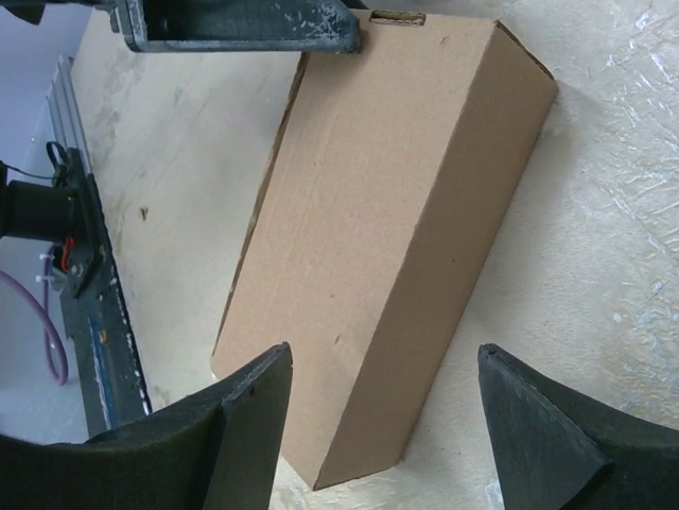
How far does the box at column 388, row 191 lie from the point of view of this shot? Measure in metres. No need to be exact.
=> Approx. 0.17 metres.
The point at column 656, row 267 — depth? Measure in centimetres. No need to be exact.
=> Approx. 14 centimetres.
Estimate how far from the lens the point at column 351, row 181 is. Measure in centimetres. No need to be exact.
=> Approx. 18 centimetres.
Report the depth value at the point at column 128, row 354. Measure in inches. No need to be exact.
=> Approx. 17 inches.
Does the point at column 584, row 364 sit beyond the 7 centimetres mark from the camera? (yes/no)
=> Yes.
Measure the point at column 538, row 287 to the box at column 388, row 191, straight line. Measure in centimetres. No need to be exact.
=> Approx. 7 centimetres.
